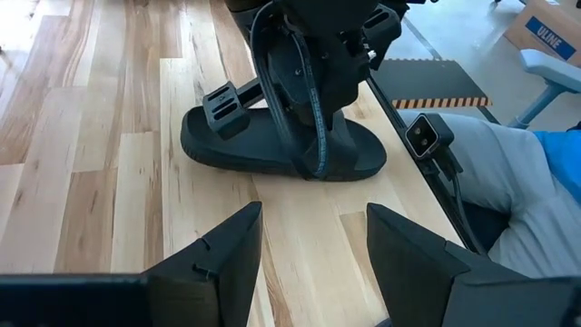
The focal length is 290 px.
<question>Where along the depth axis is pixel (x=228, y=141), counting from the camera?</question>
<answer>It's roughly 33.8 centimeters from the lens.</answer>
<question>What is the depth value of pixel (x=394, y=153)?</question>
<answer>About 41.1 centimeters from the camera.</answer>
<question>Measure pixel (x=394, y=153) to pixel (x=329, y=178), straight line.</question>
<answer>About 12.1 centimeters, straight-line.</answer>
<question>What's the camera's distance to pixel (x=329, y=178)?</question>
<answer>The camera is 35.0 centimeters from pixel (x=329, y=178).</answer>
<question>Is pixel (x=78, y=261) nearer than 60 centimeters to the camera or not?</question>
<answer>Yes.</answer>
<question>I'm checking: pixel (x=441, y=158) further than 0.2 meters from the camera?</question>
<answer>Yes.</answer>
